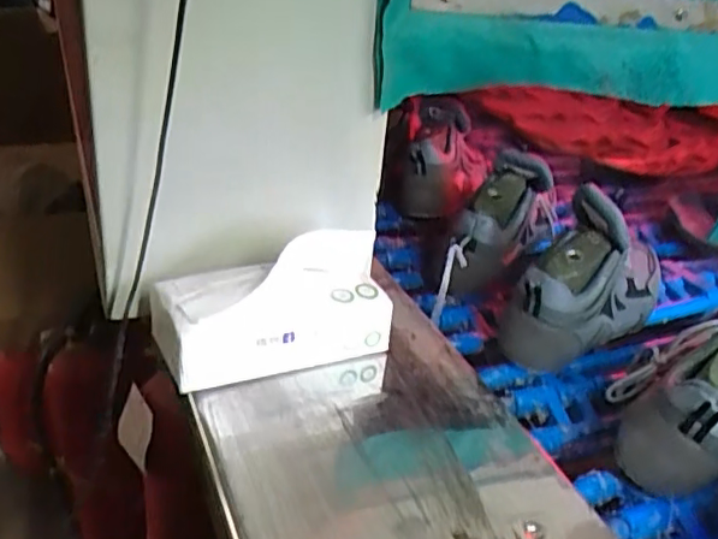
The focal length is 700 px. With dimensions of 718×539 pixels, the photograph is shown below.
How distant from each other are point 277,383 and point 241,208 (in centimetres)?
17.6

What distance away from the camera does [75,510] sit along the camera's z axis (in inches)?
48.80

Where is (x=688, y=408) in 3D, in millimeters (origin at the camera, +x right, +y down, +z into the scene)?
(228, 96, 481)

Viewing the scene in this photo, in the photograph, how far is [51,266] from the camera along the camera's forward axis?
3.723 feet

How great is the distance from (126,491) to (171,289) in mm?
787

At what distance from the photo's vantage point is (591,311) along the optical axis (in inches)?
25.00

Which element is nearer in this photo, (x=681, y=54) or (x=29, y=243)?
(x=681, y=54)

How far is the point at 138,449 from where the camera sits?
3.374 ft

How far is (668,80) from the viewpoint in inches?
27.06

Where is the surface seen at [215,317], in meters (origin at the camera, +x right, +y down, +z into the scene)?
(-0.103, 0.034, 0.514)

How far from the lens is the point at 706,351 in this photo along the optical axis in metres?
0.531

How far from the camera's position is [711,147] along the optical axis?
1.231 meters

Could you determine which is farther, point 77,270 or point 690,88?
point 77,270

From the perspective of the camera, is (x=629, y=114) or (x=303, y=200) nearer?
(x=303, y=200)

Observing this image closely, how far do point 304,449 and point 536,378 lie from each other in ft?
0.809

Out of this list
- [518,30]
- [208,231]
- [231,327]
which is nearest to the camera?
[231,327]

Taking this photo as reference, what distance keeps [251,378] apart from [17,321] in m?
0.777

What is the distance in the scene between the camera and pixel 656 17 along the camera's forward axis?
25.75 inches

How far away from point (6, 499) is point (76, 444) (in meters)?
0.282

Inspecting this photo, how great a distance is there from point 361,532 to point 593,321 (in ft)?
1.074

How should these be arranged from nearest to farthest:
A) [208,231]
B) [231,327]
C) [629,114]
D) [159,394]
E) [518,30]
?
[231,327]
[518,30]
[208,231]
[159,394]
[629,114]

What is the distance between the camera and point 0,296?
3.839 ft

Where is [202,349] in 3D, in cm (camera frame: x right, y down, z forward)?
(-11.5, 5.9, 52.2)
